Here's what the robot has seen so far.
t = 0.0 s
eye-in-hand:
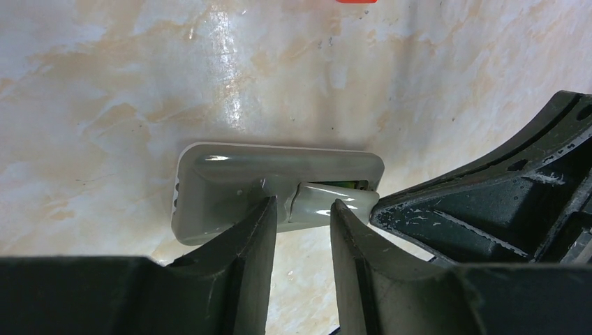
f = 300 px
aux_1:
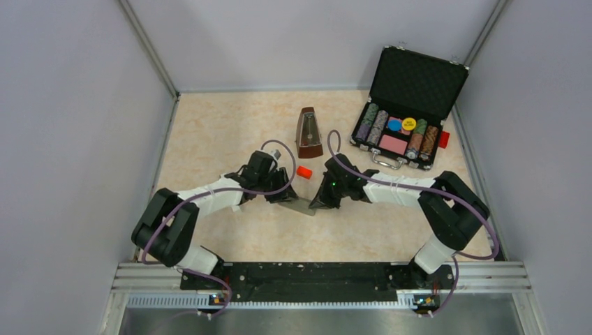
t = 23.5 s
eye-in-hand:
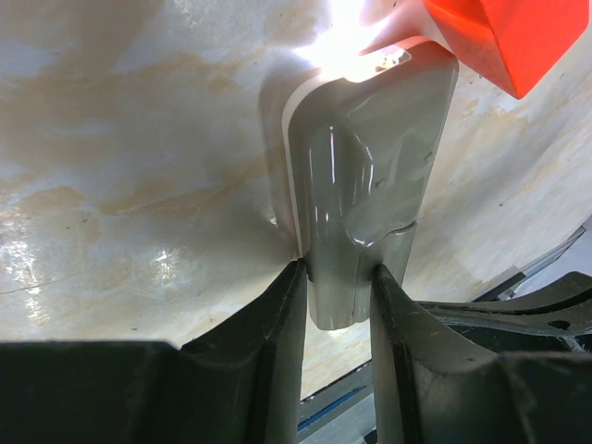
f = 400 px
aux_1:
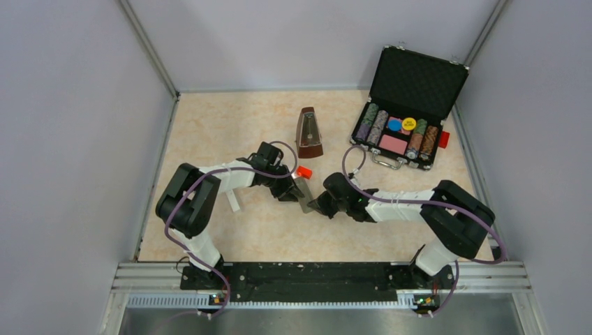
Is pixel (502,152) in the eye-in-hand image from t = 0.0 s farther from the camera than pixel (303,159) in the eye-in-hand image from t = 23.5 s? yes
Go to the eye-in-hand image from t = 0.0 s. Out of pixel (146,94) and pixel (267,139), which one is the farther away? pixel (267,139)
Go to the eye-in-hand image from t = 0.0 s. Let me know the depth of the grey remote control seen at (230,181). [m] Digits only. 0.137
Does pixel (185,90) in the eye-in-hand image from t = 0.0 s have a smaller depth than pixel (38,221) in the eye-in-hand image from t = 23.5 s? no
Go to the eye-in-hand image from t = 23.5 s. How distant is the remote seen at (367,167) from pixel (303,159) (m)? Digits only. 0.017
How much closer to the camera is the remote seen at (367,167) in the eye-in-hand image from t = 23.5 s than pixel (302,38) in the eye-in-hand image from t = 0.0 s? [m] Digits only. 0.048
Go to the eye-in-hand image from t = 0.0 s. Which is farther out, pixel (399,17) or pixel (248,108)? pixel (399,17)
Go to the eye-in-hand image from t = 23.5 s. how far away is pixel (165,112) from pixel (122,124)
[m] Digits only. 0.008
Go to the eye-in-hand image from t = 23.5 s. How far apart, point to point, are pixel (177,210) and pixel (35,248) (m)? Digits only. 0.030
